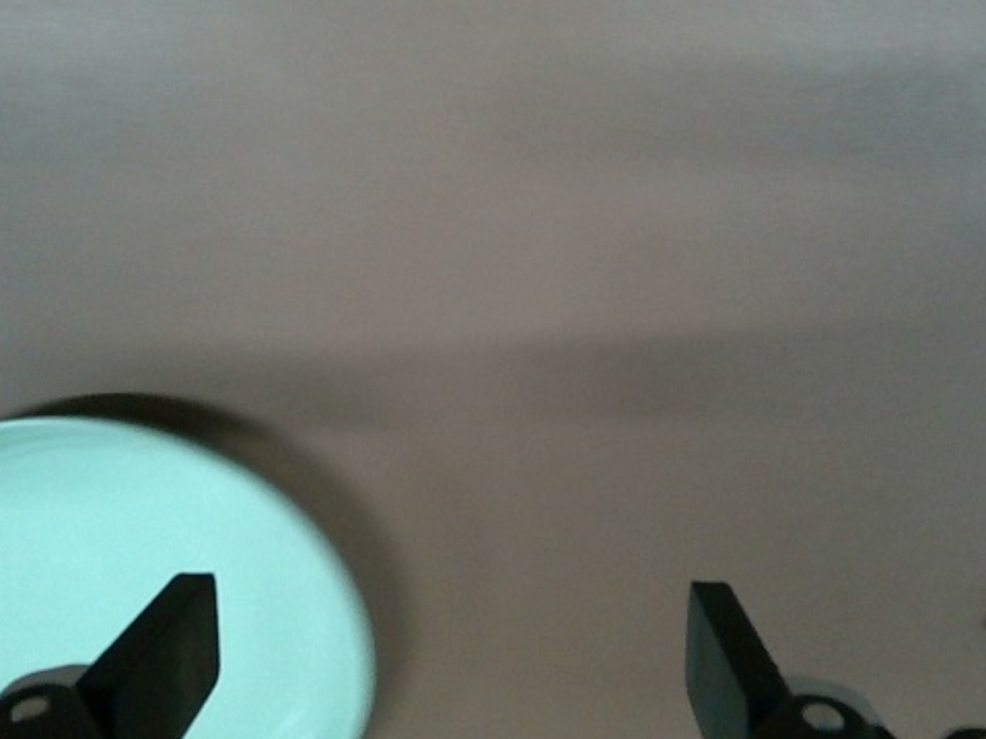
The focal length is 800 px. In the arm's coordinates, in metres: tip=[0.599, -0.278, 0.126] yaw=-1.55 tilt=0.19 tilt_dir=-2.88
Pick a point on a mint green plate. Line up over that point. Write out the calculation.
Mint green plate: at (7, 544)
Spot straight below the gripper: (459, 392)
Offset right in the image ≈ -0.170 m
Offset up in the image ≈ -0.054 m
Image right, in the arm's axes = (cos(yaw), sin(yaw)) = (cos(-1.55), sin(-1.55)) = (0.021, -1.000)
Image up, in the arm's axes = (-sin(yaw), cos(yaw)) = (1.000, 0.021)
Move = offset right × image right + offset up × image up = -0.170 × (0.021, -1.000) + (-0.054) × (1.000, 0.021) = (-0.058, 0.169) m
Goal = tip + move = (0.599, -0.278) + (-0.058, 0.169) = (0.541, -0.109) m
Length of the move = √((-0.058)² + 0.169²) = 0.179 m
Already lined up (within 0.02 m)? 0.179 ≥ 0.02, so no
